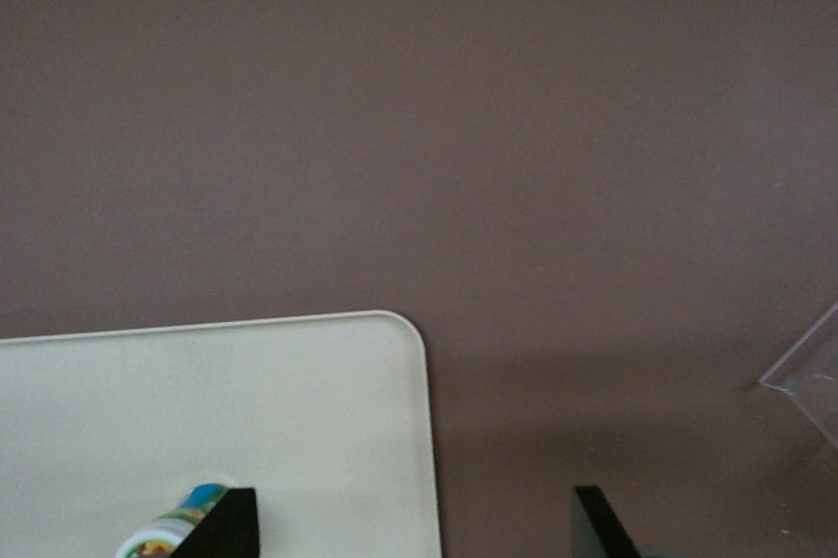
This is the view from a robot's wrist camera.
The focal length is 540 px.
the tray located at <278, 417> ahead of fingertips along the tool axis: 24.9 cm
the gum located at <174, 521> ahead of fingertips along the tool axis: 17.0 cm
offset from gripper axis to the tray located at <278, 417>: left by 12.4 cm, then down by 6.4 cm
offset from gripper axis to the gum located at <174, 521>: left by 16.7 cm, then down by 10.6 cm
